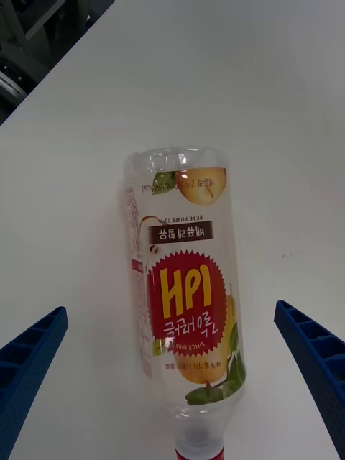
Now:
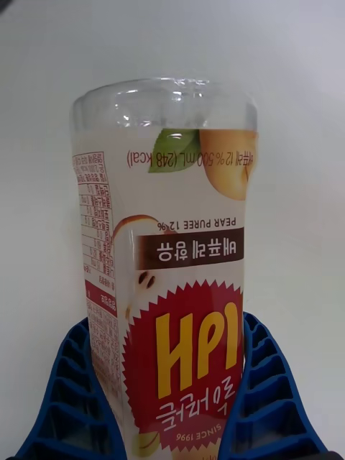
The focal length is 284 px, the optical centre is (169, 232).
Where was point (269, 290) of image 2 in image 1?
[314, 245]
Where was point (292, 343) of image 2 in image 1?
[325, 294]
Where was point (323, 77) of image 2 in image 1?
out of view
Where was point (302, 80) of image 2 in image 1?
out of view
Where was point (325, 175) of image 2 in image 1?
out of view
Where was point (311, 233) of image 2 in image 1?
out of view
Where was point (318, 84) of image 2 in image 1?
out of view
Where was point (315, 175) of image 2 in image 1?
out of view
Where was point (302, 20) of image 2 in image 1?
out of view
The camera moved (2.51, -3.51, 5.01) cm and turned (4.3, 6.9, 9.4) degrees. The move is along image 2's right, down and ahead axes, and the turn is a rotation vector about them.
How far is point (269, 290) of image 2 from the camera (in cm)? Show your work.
In image 1: (314, 245)
Lens distortion: small
With the camera's turn undone = (314, 245) rotated by (-4.3, -6.9, -9.4) degrees = (276, 245)
Disparity in y = 245 - 290 = -45 px
Pixels from centre = 245 - 232 = 13 px
Depth = (focal length * move down - pixels from centre * move ahead) / disparity = (284 * (-3.51) - 13 * 5.01) / (-45) = (-996.84 - 65.13) / (-45) = -1061.97 / (-45) = 23.6 cm
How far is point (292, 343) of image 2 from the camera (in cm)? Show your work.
In image 1: (325, 294)
Lens distortion: small
With the camera's turn undone = (325, 294) rotated by (-4.3, -6.9, -9.4) degrees = (294, 290)
Disparity in y = 290 - 343 = -53 px
Pixels from centre = 290 - 232 = 58 px
Depth = (focal length * move down - pixels from centre * move ahead) / disparity = (284 * (-3.51) - 58 * 5.01) / (-53) = (-996.84 - 290.58) / (-53) = -1287.42 / (-53) = 24.3 cm
